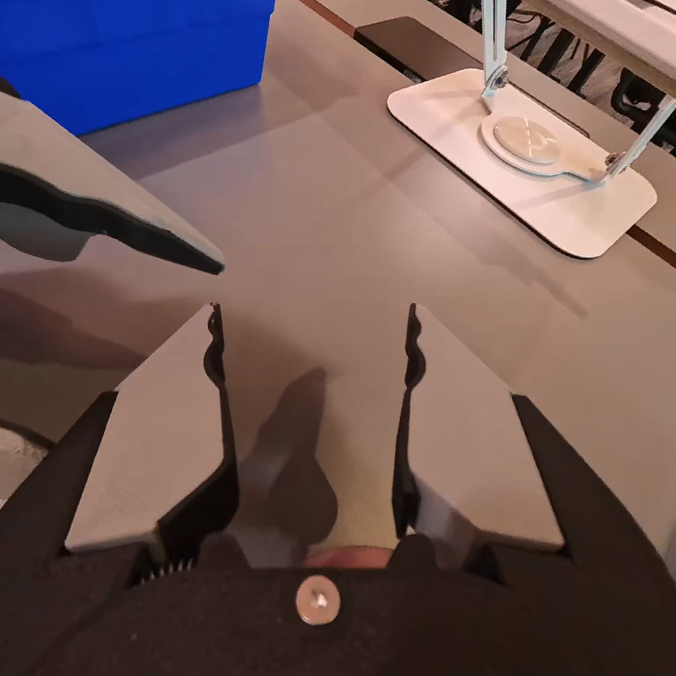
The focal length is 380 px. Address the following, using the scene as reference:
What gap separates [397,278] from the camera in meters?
0.245

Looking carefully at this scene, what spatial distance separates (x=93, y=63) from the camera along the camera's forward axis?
0.706ft

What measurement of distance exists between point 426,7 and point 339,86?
0.833 ft

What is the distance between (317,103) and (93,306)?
0.837 ft

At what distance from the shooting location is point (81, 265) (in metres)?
0.197

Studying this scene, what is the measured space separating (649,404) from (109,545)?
29.0 cm

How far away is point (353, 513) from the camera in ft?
0.552

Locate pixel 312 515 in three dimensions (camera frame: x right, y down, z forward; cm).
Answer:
(-1.2, 7.8, 16.4)

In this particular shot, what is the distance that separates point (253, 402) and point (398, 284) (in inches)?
4.72

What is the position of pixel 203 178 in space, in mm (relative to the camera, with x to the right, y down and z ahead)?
(-92, -107, 250)

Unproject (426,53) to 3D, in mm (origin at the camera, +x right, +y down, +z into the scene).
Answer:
(94, -309, 421)

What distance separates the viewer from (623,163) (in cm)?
31.6

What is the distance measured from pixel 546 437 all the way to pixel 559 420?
0.532 feet

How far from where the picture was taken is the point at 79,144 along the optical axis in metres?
0.099

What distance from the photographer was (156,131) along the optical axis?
26.3 centimetres

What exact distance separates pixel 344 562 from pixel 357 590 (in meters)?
0.122

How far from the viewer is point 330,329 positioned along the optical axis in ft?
0.703

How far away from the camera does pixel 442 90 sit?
0.375 metres
